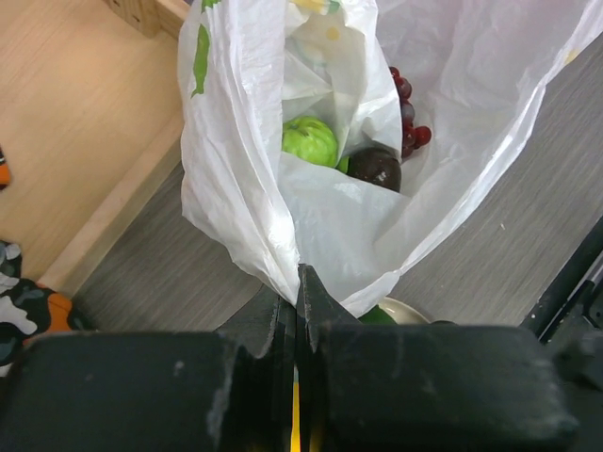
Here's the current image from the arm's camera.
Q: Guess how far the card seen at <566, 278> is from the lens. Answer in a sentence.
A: I'd need a view that shows the card, and this one doesn't.
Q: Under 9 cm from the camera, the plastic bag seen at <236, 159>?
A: no
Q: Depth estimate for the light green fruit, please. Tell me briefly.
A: Somewhere near 32.9 cm.
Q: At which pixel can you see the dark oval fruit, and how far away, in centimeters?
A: <374, 167>, 34.4 cm
